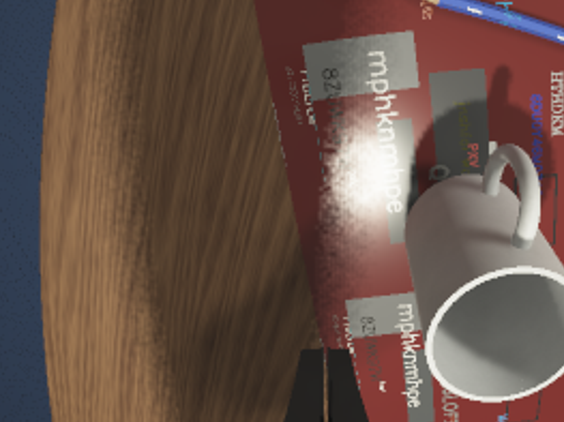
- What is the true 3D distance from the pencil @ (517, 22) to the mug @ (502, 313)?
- 17.1 centimeters
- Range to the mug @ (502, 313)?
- 30.1 centimeters
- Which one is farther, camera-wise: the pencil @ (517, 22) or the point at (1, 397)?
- the point at (1, 397)
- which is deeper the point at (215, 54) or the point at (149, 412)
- the point at (149, 412)
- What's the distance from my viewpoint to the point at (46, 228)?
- 36.4 centimeters
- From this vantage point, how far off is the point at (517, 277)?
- 31.3 centimeters
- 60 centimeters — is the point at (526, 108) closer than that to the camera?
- yes
